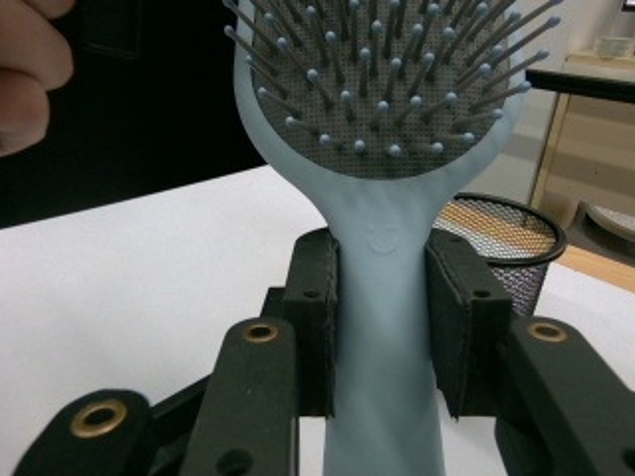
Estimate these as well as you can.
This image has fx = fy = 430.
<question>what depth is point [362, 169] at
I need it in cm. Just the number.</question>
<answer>8.9</answer>
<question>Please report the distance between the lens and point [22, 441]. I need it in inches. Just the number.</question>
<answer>9.0</answer>
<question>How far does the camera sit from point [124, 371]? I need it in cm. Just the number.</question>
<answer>27.2</answer>
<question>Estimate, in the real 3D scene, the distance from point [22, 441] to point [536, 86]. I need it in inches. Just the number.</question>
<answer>45.4</answer>
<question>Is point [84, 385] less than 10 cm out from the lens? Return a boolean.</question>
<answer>false</answer>
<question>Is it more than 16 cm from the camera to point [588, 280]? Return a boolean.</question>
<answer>true</answer>
